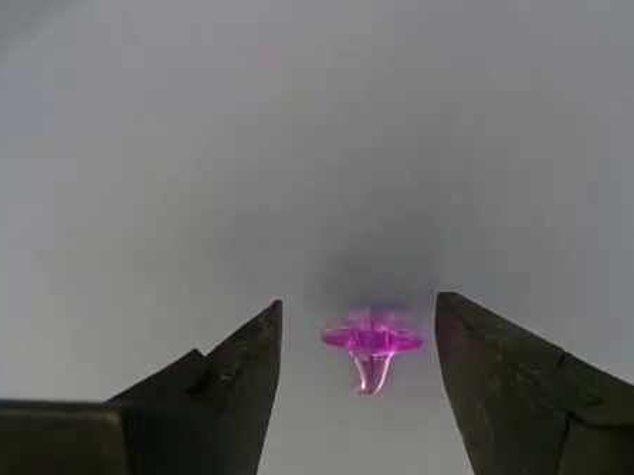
> how far away is the purple trinket located at (x=370, y=349) from the point at (x=457, y=230)
(Unit: mm) Leave out the unit.
37
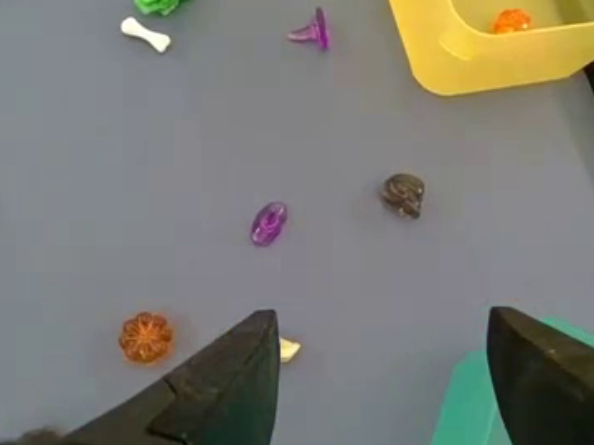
> how far away is the dark skull located at (x=403, y=195) from the orange pumpkin located at (x=142, y=338)
(Unit: mm) Leave out the unit.
144
